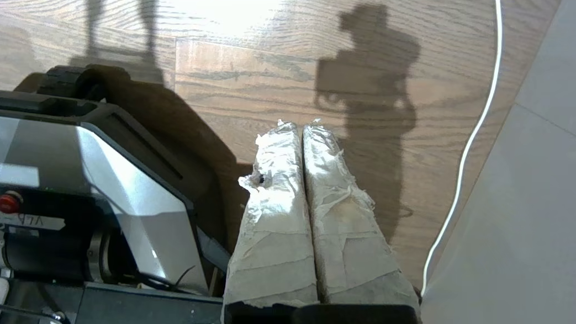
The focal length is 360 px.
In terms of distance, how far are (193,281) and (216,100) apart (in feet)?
1.044

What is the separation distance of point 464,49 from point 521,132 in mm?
176

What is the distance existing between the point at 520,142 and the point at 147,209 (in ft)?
2.036

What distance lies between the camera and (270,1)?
57.5cm

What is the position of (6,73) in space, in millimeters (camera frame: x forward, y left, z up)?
(622, 520, 163)

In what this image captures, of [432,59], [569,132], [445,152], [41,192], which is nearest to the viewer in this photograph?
[41,192]

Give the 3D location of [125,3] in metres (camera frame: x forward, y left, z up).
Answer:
(0.571, 0.271, 0.264)

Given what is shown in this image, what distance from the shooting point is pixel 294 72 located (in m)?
0.629

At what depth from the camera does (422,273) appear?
877 mm

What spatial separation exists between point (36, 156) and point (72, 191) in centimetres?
5.9

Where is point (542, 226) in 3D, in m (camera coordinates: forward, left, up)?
(0.566, -0.389, -0.098)

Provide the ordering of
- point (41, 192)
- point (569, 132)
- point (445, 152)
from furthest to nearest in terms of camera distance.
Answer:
point (445, 152) > point (569, 132) > point (41, 192)

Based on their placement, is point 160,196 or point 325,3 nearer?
point 160,196

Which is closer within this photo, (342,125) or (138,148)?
(138,148)

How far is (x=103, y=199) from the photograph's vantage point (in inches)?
17.48

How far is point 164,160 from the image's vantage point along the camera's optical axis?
1.590 feet

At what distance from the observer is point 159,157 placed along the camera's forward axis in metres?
0.481

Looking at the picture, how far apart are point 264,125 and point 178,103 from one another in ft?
0.543

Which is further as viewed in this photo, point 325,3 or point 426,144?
point 426,144

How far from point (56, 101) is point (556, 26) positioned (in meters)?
0.753

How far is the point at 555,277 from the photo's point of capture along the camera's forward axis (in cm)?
52.9

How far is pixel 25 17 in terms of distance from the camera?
0.579m

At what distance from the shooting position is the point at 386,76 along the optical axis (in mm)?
635
